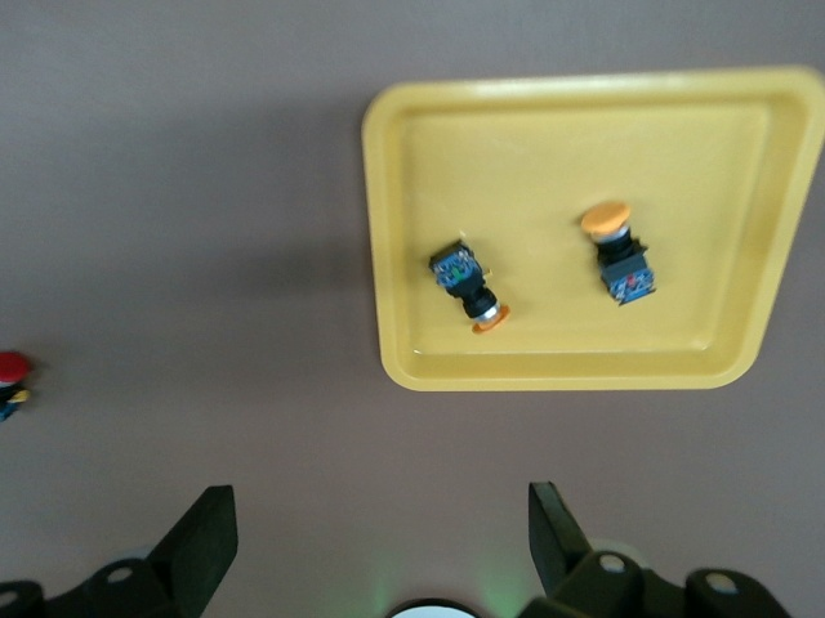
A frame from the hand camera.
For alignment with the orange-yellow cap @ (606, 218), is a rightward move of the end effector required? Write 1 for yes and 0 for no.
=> 1
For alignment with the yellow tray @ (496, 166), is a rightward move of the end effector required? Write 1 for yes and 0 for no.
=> 1
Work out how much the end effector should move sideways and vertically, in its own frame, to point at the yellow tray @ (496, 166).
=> right 0.079 m / up 0.147 m
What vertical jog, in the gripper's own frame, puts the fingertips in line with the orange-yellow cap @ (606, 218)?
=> up 0.105 m
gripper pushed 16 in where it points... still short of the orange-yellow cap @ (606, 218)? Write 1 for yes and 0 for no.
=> 0
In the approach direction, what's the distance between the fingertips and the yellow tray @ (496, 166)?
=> about 0.254 m
